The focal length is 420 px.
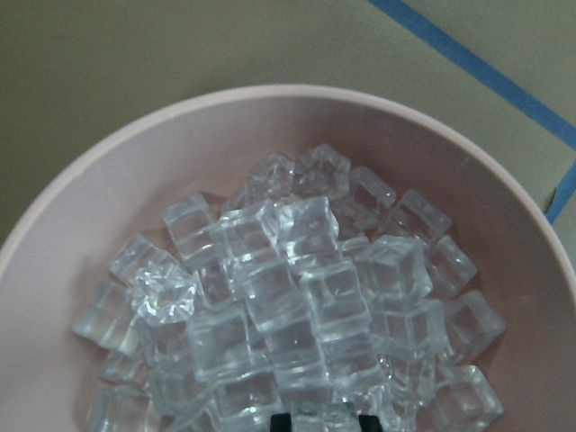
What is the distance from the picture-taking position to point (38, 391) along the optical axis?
0.501 feet

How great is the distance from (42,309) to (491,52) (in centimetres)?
24.2

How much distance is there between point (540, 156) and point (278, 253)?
0.528ft

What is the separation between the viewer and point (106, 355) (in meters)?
0.178

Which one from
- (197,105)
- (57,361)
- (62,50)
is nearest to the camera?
(197,105)

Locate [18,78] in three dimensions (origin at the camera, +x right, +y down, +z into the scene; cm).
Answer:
(-13.7, -6.9, 21.0)

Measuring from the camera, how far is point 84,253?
6.31 inches

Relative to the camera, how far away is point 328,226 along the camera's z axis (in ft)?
0.568

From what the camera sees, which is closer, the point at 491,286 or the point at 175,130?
the point at 175,130

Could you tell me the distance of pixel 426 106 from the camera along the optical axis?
22.2 centimetres

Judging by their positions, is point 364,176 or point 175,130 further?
point 364,176

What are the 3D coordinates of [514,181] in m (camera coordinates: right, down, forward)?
(0.071, -0.011, 0.131)

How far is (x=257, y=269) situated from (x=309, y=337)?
0.110ft

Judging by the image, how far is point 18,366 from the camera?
14.2 centimetres

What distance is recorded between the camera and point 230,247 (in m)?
0.170

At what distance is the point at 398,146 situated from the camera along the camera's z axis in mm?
148

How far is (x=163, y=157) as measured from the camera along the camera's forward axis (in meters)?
0.146

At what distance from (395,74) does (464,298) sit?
119mm

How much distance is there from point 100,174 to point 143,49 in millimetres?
110

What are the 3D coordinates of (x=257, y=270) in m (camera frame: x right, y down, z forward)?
(-0.013, 0.023, 0.168)

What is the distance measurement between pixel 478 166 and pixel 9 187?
219mm

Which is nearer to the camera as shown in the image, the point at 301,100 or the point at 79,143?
the point at 301,100

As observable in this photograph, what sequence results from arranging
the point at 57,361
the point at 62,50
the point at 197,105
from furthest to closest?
1. the point at 62,50
2. the point at 57,361
3. the point at 197,105
